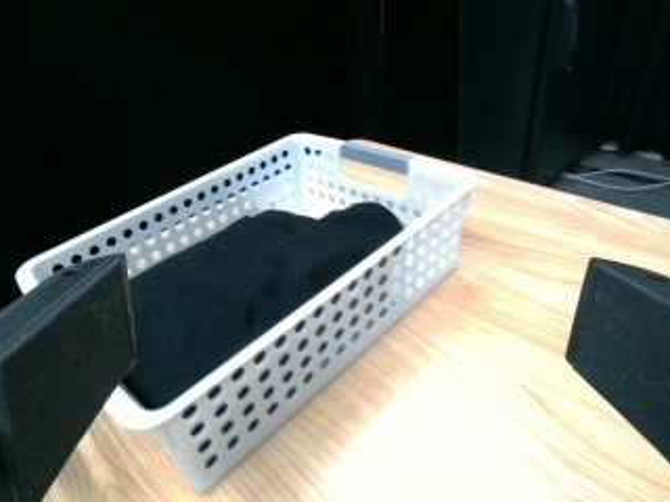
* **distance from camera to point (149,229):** 39 centimeters
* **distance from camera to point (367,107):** 149 centimeters
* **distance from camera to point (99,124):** 100 centimeters
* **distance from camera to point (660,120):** 183 centimeters
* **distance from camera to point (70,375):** 7 centimeters
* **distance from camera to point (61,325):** 7 centimeters
